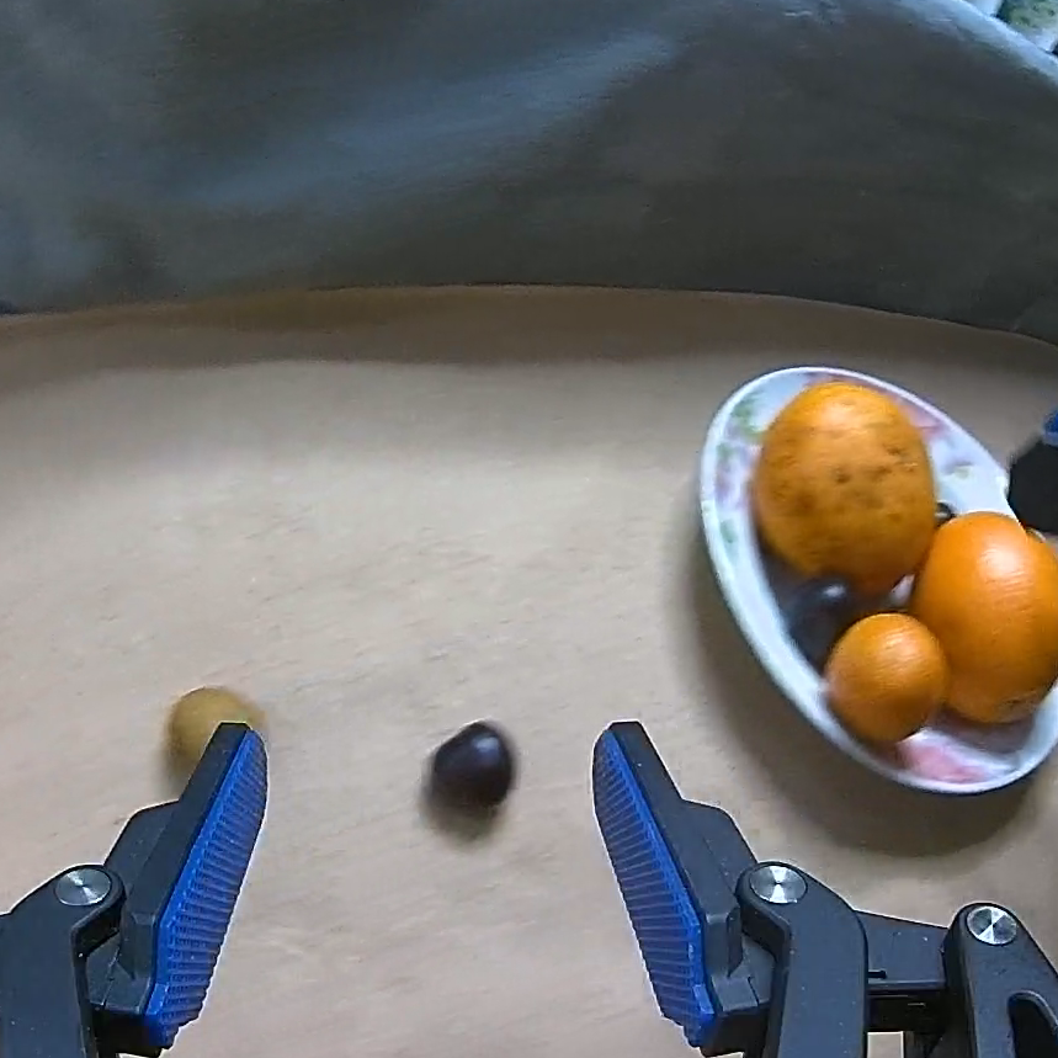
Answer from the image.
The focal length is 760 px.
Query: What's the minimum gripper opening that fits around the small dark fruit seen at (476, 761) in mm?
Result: 22 mm
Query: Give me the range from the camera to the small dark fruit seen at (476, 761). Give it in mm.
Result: 192 mm
